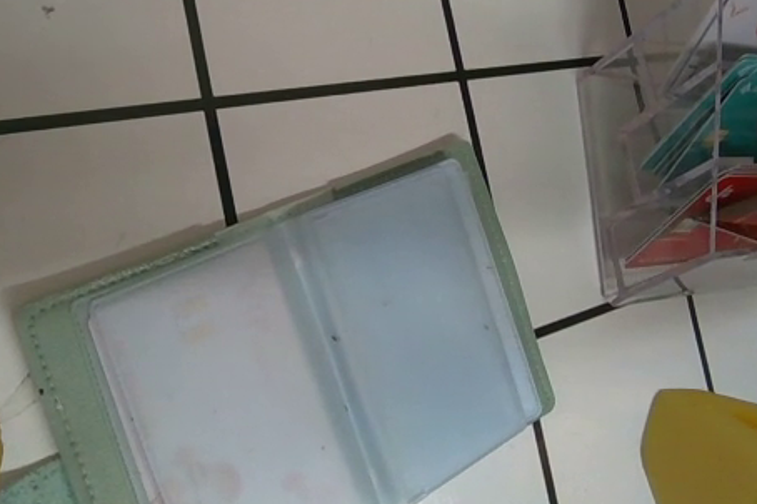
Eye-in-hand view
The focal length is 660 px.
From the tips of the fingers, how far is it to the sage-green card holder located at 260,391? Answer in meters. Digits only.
0.103
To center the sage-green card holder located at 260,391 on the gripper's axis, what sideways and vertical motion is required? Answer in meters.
left 0.017 and down 0.068
